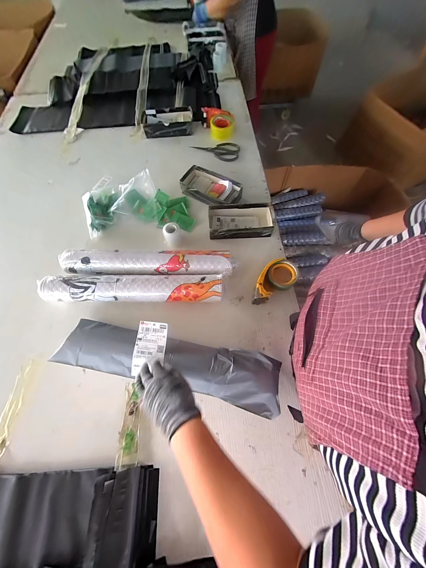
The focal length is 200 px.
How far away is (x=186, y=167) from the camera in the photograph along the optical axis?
2.974 ft

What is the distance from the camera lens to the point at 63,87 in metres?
1.097

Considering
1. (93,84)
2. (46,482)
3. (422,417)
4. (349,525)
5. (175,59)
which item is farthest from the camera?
(175,59)

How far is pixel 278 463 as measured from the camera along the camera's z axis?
1.466 ft

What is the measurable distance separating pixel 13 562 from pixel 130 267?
2.103ft

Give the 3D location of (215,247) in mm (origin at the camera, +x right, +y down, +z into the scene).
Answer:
(8, -131, 706)

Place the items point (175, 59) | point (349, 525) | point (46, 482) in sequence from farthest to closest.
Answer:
1. point (175, 59)
2. point (46, 482)
3. point (349, 525)

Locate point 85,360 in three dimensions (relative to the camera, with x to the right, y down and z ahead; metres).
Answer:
(-0.307, 0.183, 0.473)

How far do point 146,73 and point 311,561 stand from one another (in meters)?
1.878

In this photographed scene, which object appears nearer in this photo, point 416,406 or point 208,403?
point 416,406

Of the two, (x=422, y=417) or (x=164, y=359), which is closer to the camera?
(x=422, y=417)

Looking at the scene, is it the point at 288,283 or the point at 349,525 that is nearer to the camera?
the point at 349,525

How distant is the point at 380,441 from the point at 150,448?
47.7 centimetres

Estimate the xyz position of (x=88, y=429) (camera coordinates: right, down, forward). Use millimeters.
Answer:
(-305, 355, 481)

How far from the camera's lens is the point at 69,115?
3.409 feet

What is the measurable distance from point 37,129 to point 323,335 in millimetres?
1514

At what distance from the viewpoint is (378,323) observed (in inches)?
8.84

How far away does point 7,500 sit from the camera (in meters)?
0.421

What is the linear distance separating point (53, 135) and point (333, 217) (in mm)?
1659

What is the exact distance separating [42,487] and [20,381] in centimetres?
25.0

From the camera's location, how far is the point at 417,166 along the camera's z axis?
1232 millimetres

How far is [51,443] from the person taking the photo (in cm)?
46.1

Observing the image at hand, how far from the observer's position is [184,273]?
590 mm
